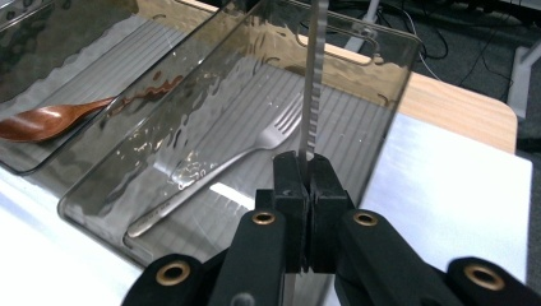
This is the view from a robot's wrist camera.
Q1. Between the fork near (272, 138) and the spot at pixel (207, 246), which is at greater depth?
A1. The fork near (272, 138).

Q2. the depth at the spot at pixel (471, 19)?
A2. 58.0 inches.

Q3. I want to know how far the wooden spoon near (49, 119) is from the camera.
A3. 10.3 inches.

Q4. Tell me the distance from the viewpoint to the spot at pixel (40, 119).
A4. 10.3 inches.

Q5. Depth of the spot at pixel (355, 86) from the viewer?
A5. 11.9 inches.

